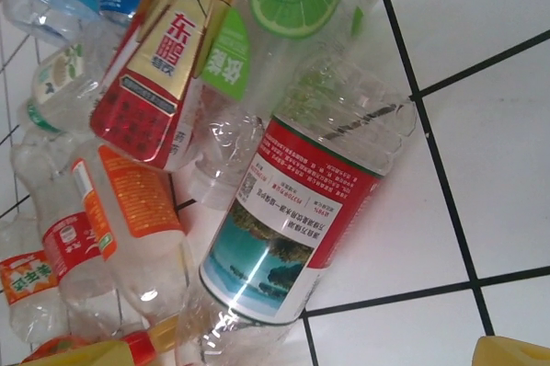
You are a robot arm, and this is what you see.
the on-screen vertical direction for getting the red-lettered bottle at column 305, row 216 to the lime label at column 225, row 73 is up
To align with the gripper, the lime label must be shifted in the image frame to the right.
